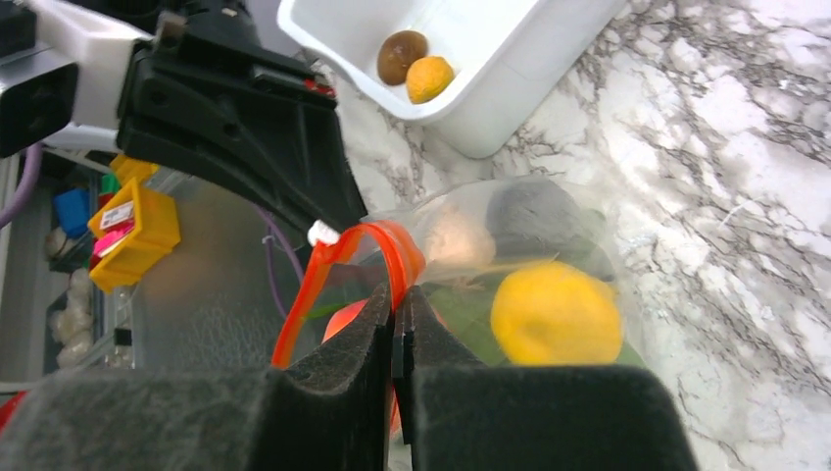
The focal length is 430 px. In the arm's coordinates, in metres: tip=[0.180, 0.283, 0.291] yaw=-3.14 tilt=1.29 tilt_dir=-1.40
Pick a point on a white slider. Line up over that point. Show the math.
White slider: pixel (321, 233)
Going straight down, the gripper lands at: (508, 334)
Offset right in the picture ≈ -0.066 m
Offset up in the picture ≈ 0.045 m
Picture right, in the arm's axes = (cos(yaw), sin(yaw)) = (cos(-3.14), sin(-3.14)) = (-1.000, -0.002)
Picture up, in the arm's axes = (-sin(yaw), cos(yaw)) = (0.002, -1.000)
Move = offset right * picture right + offset up * picture up = -0.066 * (-1.000, -0.002) + 0.045 * (0.002, -1.000) = (0.066, -0.045) m
Target = tip + move = (0.180, 0.283) + (0.066, -0.045) = (0.246, 0.238) m
Distance to move = sqrt(0.066^2 + (-0.045)^2) = 0.080 m
Lined up already (within 0.02 m)? 0.080 >= 0.02, so no
